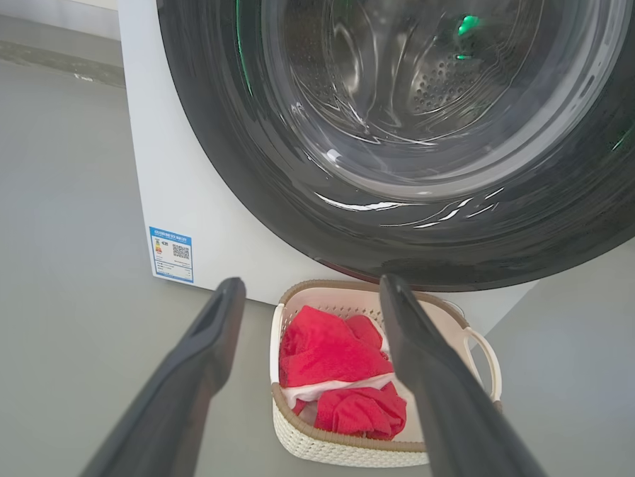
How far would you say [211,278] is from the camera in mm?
568

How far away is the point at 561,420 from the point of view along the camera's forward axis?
0.598 meters

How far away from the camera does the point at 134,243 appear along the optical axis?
1.983ft

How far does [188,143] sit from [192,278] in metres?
0.237

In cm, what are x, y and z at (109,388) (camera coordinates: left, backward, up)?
(26.7, -41.9, -19.2)

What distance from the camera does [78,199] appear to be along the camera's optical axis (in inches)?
25.22

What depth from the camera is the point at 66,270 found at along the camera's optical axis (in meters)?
0.525

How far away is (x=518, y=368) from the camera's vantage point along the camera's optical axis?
2.179ft

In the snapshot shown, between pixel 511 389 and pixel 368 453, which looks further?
pixel 511 389

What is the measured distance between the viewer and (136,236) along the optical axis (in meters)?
0.617

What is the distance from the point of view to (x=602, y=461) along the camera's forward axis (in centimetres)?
55.8

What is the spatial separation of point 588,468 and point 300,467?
49.9 cm

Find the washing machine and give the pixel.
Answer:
(170,159)

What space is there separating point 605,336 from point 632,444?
0.938 feet

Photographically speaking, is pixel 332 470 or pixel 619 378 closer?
pixel 332 470

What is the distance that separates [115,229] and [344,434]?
518 millimetres

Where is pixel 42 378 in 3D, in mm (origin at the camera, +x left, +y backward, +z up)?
(348, -408, -176)
